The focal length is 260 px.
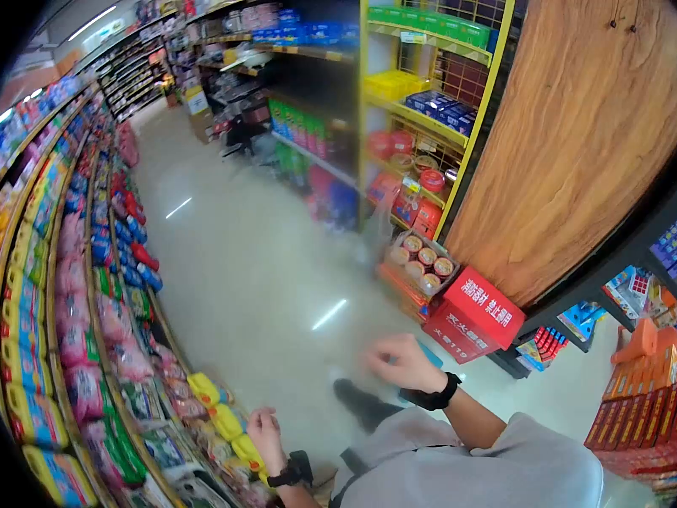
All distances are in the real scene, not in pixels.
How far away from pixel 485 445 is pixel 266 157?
226.8 cm

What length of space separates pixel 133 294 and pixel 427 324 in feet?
6.30

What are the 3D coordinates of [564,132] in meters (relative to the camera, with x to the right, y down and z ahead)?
(0.580, -0.325, 0.429)

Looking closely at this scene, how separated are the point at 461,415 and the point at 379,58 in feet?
3.69

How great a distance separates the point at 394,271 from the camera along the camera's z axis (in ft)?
4.19

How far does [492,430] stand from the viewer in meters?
0.31

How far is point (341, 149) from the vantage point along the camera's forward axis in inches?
51.94

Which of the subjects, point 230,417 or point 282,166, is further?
point 282,166

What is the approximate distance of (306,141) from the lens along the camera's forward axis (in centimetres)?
153.7

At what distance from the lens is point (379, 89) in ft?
2.68

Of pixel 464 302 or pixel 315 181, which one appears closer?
pixel 464 302

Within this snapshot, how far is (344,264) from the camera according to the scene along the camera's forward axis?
1705mm

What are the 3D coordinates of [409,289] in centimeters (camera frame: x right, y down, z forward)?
(34.2, 17.3, 121.2)

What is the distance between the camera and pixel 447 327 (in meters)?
1.16

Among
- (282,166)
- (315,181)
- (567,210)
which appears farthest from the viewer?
(282,166)

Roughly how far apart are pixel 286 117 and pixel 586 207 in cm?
166.6

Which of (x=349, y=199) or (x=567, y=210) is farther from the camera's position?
(x=349, y=199)

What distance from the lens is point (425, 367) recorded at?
327mm

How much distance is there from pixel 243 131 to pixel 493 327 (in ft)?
7.93

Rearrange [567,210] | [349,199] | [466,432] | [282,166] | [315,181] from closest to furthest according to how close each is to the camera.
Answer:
[466,432], [567,210], [349,199], [315,181], [282,166]

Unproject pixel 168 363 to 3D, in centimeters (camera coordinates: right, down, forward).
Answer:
(-97.0, 60.0, 113.7)

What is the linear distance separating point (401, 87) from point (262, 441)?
1.11 metres

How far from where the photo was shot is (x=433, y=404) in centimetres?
32.7
